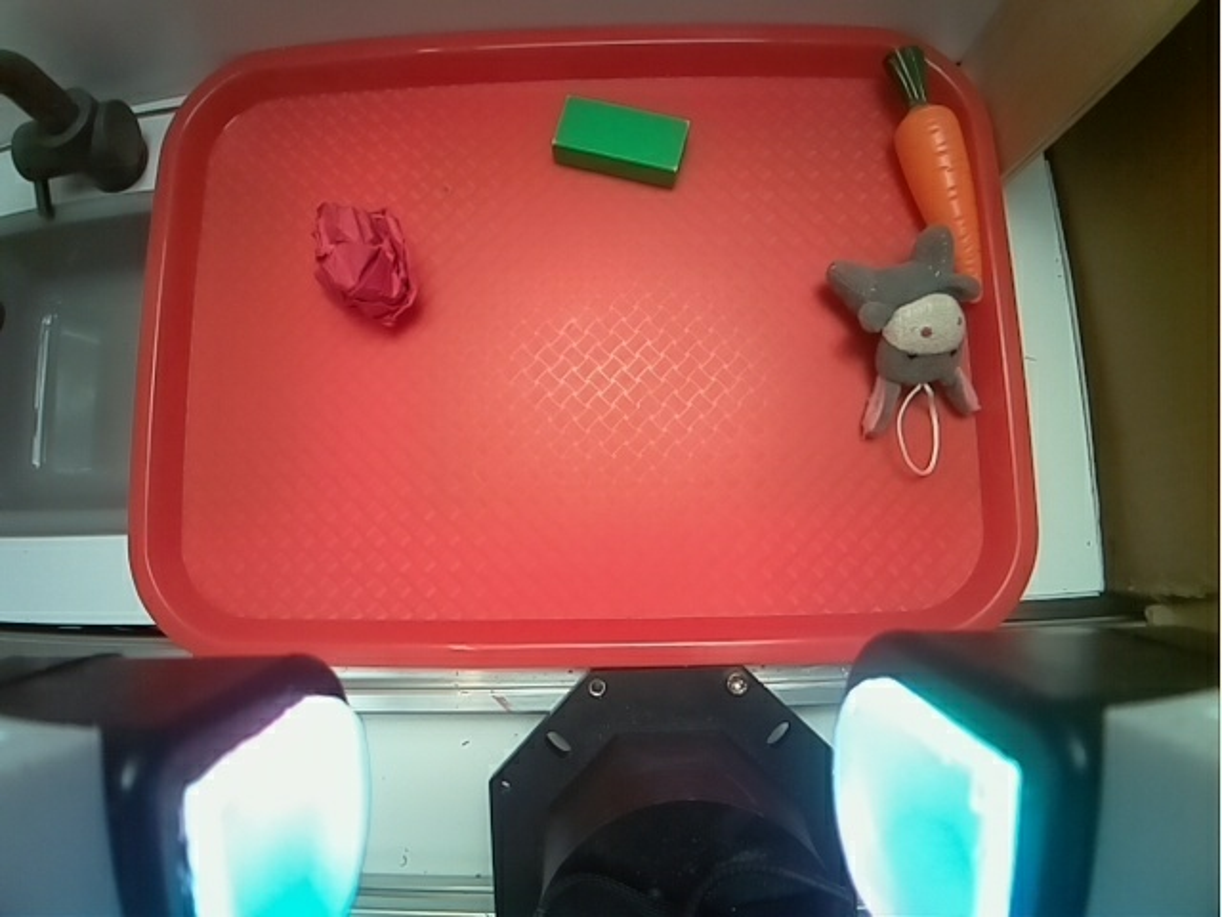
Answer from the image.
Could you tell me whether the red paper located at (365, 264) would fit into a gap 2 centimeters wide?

no

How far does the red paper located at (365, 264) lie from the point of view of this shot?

Somewhere near 29.1 centimeters.

